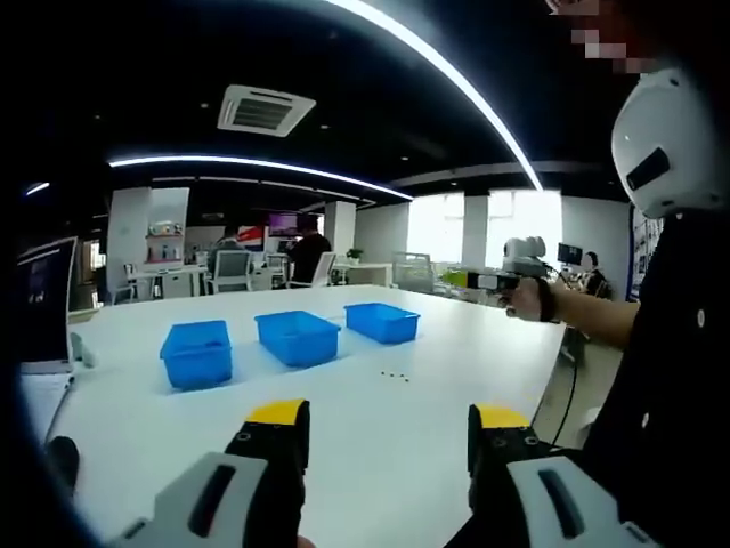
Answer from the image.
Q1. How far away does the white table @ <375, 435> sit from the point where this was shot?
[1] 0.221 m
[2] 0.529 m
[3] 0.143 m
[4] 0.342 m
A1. [1] 0.221 m

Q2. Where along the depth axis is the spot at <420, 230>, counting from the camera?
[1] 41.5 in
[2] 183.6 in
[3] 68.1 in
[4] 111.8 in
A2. [2] 183.6 in

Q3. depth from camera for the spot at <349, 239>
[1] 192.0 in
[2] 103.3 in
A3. [1] 192.0 in

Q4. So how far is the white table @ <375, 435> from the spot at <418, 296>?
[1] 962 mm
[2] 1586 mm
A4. [1] 962 mm

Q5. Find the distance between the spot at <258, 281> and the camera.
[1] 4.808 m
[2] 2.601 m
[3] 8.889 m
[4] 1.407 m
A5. [2] 2.601 m

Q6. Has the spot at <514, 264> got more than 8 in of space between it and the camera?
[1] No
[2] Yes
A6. [2] Yes

